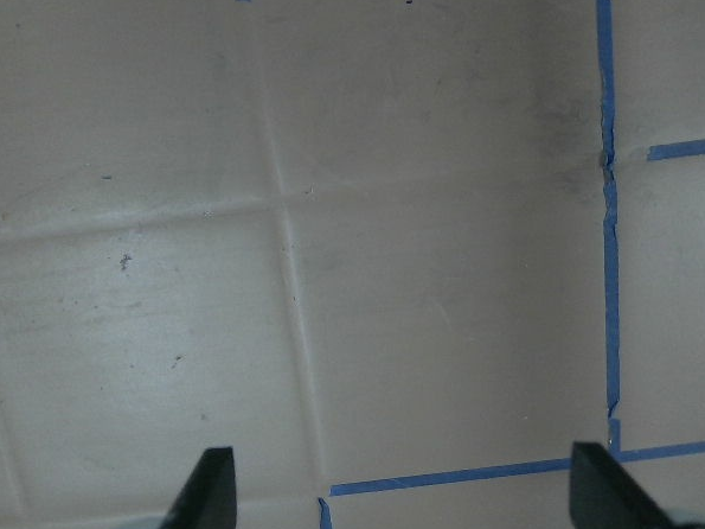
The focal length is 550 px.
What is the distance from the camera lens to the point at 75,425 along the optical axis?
0.445m

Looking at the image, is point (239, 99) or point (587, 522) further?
point (239, 99)

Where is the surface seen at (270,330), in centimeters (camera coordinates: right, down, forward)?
(-6.3, 5.1, 42.5)

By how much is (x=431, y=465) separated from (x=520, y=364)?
0.111 metres

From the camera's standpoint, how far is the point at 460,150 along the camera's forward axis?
15.39 inches

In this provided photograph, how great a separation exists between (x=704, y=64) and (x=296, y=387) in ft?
1.247

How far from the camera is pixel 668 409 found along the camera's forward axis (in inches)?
17.17

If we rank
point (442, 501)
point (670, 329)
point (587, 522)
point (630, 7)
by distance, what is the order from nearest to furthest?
point (587, 522)
point (630, 7)
point (670, 329)
point (442, 501)

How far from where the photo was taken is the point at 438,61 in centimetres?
37.7

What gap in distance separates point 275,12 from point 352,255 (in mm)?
177

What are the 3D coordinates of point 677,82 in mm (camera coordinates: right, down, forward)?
(229, -128, 378)

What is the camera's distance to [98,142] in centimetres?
39.3

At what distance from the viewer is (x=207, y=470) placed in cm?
13.2

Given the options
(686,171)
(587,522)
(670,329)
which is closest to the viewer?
(587,522)

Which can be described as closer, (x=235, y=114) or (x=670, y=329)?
(x=235, y=114)

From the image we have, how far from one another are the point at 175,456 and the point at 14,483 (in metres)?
0.138

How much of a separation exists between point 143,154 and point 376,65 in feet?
0.581

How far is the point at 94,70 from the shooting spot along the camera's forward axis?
1.251 ft

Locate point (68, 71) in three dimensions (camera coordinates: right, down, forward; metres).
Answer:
(-0.198, -0.134, 0.382)

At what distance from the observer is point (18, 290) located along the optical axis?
1.375ft

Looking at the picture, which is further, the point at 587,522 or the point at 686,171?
the point at 686,171

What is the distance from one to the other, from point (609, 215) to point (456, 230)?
0.372ft

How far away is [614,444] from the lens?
444mm
